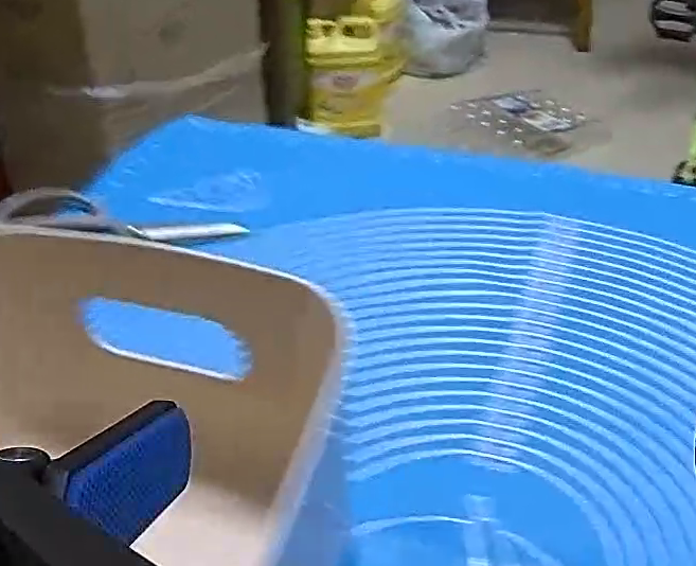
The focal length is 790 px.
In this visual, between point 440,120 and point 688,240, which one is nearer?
point 688,240

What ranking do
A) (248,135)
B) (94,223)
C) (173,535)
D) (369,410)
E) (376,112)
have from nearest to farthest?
(173,535) → (369,410) → (94,223) → (248,135) → (376,112)

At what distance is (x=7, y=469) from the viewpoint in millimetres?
91

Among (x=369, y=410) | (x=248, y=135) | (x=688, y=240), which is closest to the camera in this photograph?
(x=369, y=410)

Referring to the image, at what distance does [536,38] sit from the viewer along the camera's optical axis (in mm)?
1974

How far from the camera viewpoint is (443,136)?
1514 mm

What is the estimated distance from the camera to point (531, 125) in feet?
4.807

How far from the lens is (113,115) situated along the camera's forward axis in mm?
1005

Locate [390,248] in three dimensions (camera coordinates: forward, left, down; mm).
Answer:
(502, -27, -22)

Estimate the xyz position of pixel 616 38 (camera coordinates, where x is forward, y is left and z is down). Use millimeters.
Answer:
(1952, -704, -649)

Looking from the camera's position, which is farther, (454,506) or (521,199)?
(521,199)

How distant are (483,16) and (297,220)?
1.413m

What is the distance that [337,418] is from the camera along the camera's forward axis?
0.799 feet

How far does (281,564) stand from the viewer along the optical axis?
203 millimetres

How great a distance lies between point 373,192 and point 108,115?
57.5 centimetres

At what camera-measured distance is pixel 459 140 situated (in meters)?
1.441

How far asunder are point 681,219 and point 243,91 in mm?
912

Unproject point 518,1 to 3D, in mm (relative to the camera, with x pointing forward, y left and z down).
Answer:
(2197, -491, -829)

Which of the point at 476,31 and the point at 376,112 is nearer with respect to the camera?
the point at 376,112

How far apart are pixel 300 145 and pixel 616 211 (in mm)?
248

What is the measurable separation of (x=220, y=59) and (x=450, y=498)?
0.978m

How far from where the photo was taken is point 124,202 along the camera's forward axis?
569 mm

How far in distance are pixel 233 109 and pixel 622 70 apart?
102.2cm
